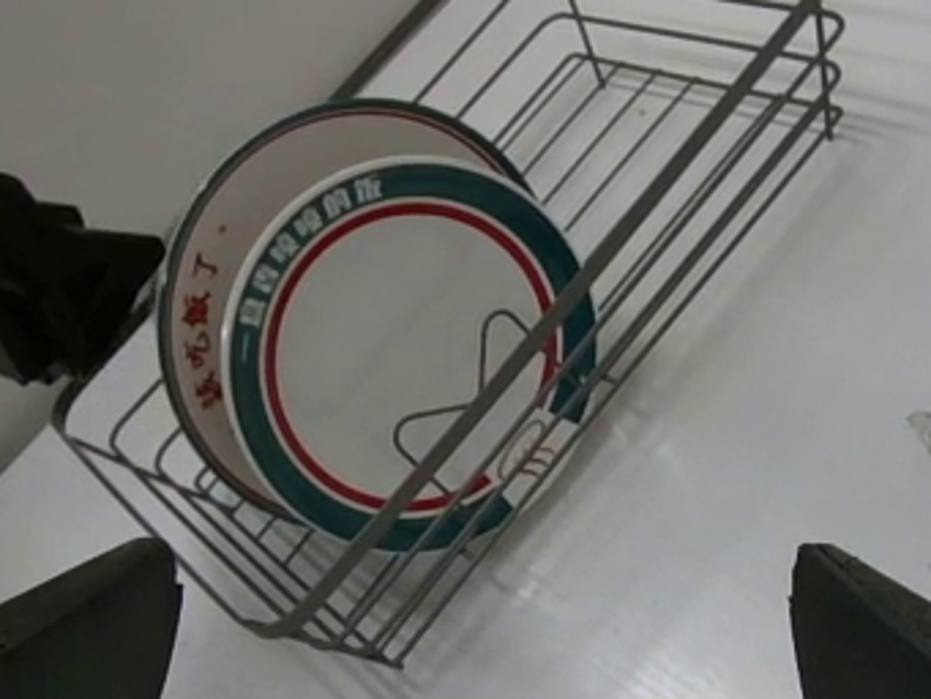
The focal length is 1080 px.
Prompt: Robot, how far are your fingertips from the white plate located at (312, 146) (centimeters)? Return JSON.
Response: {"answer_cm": 34.7}

